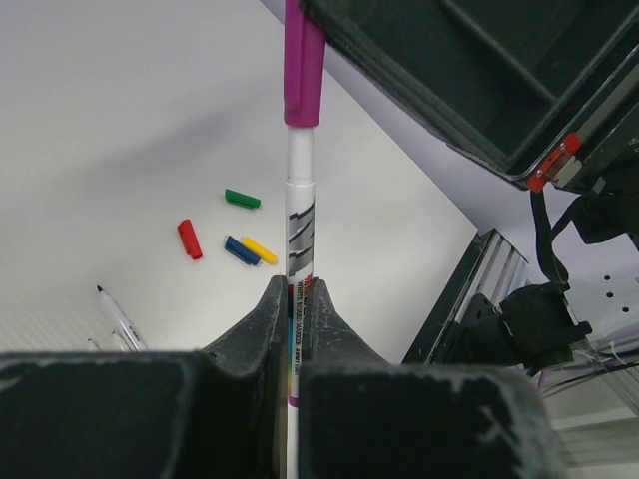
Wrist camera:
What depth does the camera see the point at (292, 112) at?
Its depth is about 4.5 inches.

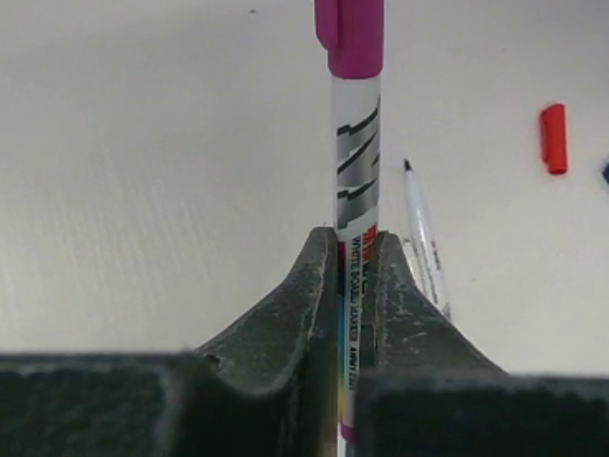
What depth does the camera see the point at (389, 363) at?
Its depth is about 3.2 inches.

